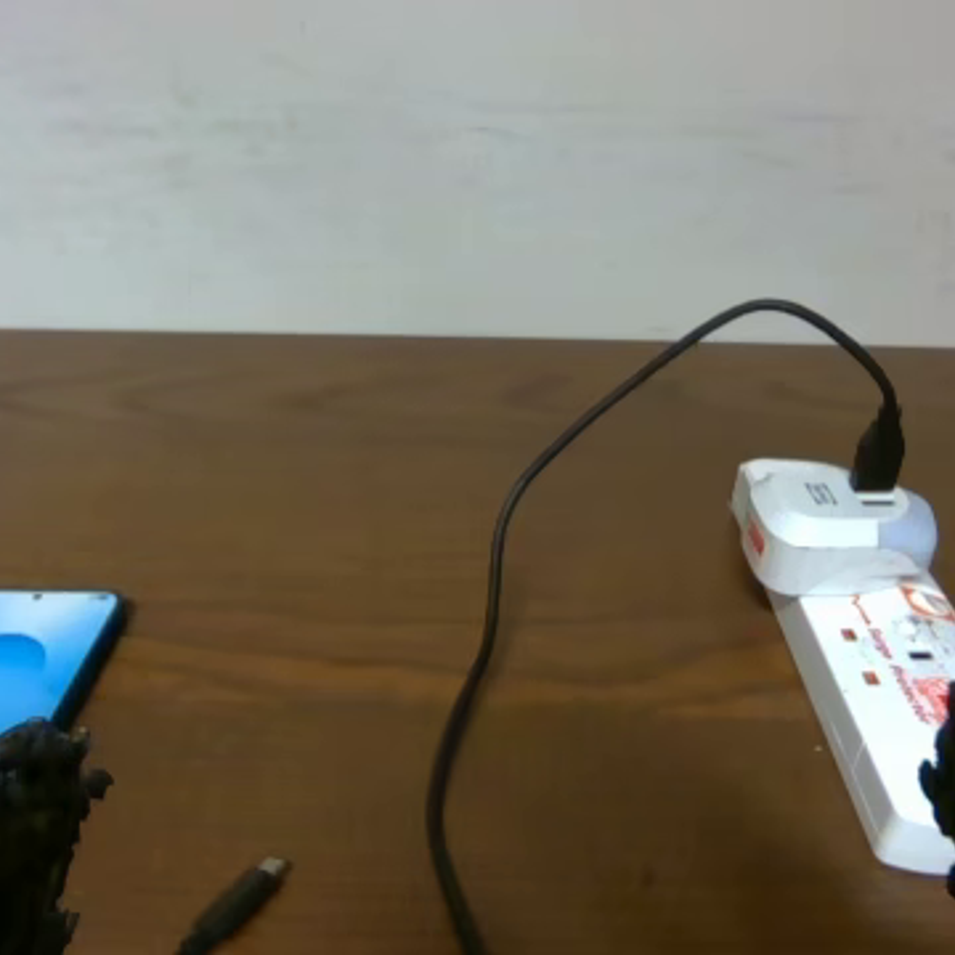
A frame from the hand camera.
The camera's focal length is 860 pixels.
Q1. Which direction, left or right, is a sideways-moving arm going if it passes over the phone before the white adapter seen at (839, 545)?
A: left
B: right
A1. B

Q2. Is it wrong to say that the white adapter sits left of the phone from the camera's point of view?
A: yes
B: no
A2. A

